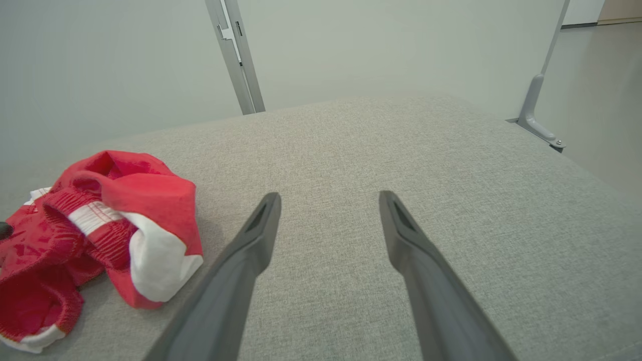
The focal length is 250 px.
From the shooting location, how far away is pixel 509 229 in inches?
8.19

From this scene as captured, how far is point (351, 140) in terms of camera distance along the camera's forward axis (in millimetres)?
334

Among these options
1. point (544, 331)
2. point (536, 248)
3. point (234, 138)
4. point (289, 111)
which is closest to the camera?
point (544, 331)

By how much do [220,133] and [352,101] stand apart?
9.64 inches

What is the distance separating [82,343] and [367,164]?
29.3 centimetres

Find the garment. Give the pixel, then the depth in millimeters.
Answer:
(125, 190), 170 millimeters

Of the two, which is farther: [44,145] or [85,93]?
[44,145]

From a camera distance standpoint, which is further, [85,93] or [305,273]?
[85,93]

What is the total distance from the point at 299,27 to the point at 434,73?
1.515 feet

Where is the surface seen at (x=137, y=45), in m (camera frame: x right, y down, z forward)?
(-0.484, -0.357, 0.640)

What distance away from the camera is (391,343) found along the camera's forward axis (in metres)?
0.157

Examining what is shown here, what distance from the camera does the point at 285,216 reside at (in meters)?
0.237

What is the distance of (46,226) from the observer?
172 mm

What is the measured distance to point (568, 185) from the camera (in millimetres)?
244

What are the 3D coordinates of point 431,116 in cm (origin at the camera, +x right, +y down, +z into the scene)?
(17.4, -9.7, 37.9)

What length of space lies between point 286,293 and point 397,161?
0.621 feet

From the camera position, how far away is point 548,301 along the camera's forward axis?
165mm

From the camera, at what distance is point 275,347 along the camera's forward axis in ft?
0.531
